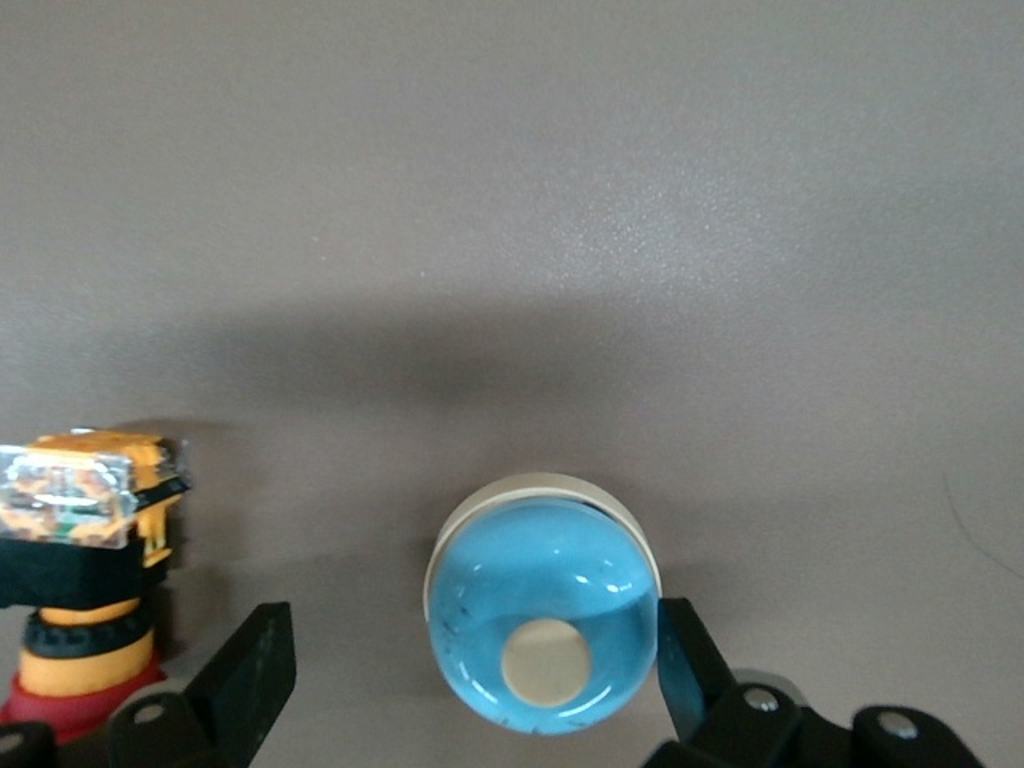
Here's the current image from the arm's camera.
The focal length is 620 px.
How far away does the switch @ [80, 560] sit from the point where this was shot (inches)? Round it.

Looks like 6 in.

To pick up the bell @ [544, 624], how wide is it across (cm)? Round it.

Probably around 6 cm.

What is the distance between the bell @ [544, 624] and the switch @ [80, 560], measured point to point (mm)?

Looks like 113 mm.

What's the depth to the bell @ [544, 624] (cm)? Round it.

Maybe 14 cm.

